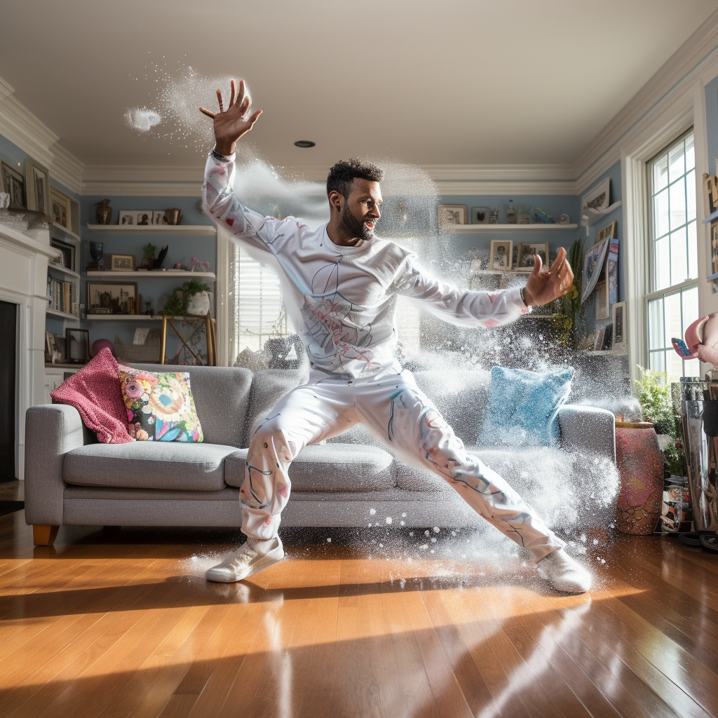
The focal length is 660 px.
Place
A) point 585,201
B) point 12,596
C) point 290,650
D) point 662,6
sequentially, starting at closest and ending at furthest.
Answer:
point 290,650, point 12,596, point 662,6, point 585,201

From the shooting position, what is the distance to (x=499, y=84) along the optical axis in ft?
15.3

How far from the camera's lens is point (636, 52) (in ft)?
13.8

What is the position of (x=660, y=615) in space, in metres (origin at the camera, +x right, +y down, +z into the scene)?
(0.81, 0.69, 1.78)

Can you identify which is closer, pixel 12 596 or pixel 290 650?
pixel 290 650

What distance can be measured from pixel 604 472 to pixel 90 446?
215cm

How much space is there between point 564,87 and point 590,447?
119 inches

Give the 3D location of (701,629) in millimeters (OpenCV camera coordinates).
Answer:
(867, 684, 1671)

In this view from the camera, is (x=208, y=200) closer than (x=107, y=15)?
Yes

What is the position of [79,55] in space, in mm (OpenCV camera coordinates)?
(-1793, -1950, 4234)

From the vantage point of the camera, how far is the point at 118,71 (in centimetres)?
446

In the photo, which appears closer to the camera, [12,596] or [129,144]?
[12,596]

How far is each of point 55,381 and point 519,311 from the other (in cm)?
464

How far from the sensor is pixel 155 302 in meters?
6.45

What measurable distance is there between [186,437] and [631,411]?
88.2 inches

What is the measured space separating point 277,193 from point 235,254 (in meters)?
0.72

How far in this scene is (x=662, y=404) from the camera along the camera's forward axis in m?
3.41

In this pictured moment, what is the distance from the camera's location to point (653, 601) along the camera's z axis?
1909mm

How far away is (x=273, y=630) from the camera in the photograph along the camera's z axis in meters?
1.66

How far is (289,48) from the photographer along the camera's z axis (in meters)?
4.17

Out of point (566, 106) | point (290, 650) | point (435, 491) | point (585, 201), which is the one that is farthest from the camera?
point (585, 201)

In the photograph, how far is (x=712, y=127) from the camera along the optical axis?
384cm

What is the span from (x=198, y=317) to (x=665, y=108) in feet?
13.8
